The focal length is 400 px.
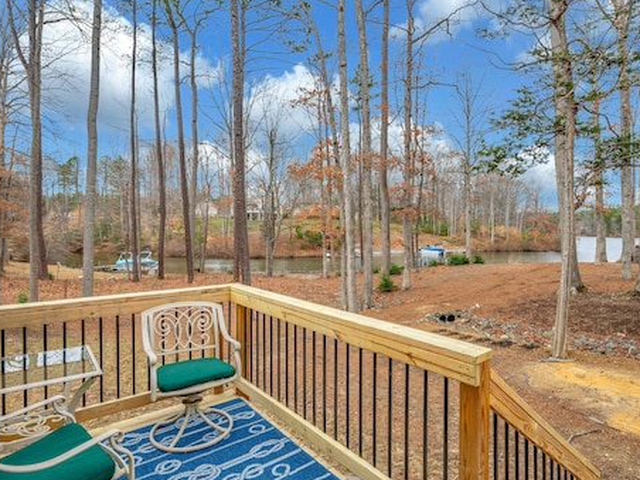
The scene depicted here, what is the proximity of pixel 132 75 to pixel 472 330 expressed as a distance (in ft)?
41.9

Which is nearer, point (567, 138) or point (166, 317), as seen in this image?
point (166, 317)

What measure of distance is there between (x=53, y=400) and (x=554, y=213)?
3980cm

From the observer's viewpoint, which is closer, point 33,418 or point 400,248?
point 33,418

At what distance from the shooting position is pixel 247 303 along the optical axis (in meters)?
2.98

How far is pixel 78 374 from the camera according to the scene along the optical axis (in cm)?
215

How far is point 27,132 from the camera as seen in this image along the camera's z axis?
10904mm

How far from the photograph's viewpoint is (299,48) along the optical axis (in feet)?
32.6

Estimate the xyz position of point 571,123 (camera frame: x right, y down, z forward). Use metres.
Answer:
(3.24, -1.49, 5.13)

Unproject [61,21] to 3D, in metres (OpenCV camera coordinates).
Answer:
(-4.94, -4.18, 7.78)

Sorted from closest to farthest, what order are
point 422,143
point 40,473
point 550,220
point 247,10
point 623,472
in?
point 40,473 → point 623,472 → point 247,10 → point 422,143 → point 550,220

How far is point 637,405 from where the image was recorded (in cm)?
392

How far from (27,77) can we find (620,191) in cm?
1572

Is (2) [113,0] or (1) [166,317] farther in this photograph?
(2) [113,0]

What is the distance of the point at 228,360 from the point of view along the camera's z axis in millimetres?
3252

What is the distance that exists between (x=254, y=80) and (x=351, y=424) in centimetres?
1181

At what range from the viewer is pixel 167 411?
287 cm

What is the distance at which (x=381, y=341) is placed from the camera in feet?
6.17

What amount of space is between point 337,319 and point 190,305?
136cm

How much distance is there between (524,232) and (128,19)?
3246 cm

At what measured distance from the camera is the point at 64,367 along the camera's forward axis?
2278 millimetres

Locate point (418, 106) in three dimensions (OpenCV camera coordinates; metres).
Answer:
(3.55, -4.78, 14.40)

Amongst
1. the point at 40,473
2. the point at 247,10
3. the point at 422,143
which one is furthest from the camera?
the point at 422,143
